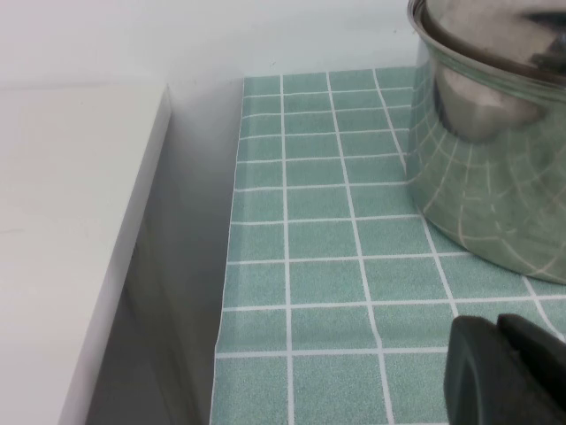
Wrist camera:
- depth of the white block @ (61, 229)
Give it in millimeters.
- 407 mm
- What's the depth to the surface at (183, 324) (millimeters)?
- 811 mm
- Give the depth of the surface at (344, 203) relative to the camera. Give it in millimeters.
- 403 mm
